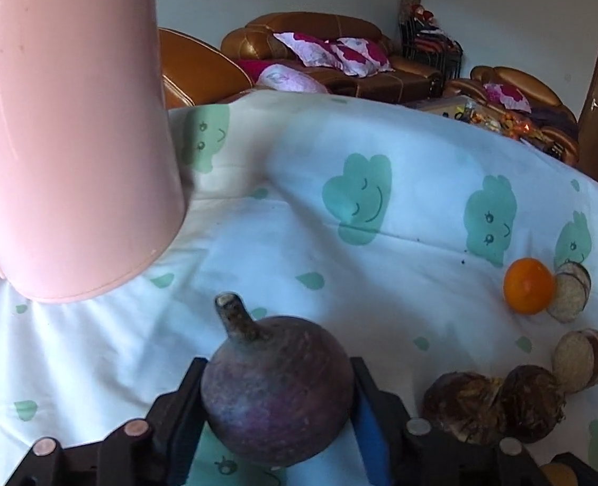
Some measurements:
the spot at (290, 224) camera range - 19 cm.
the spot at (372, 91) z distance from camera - 212 cm.
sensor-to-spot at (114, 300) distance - 15 cm.
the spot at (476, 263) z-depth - 19 cm.
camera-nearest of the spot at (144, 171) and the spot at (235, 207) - The spot at (144, 171).
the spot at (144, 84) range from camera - 13 cm.
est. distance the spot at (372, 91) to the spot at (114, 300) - 236 cm.
